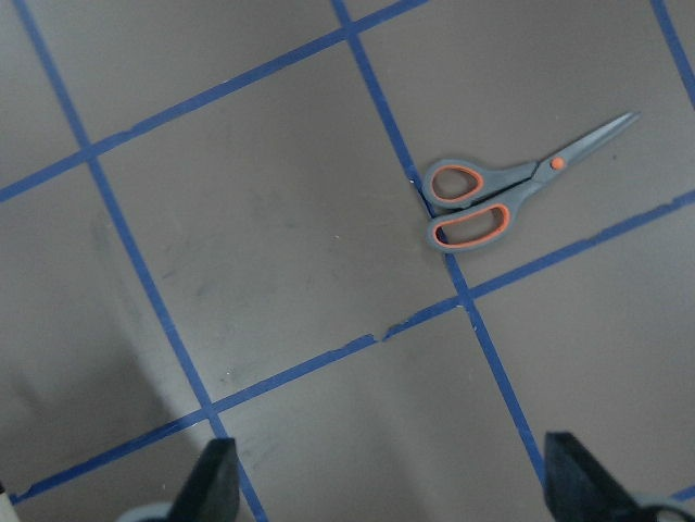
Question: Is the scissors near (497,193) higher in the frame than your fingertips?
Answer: Yes.

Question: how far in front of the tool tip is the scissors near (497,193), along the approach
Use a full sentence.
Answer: Moving straight along its axis, the tool tip reaches the level of the scissors near (497,193) after 27.0 centimetres.

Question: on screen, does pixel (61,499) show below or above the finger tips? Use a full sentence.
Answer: Pixel (61,499) appears below the finger tips in the photo.

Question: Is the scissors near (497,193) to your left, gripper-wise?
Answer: no

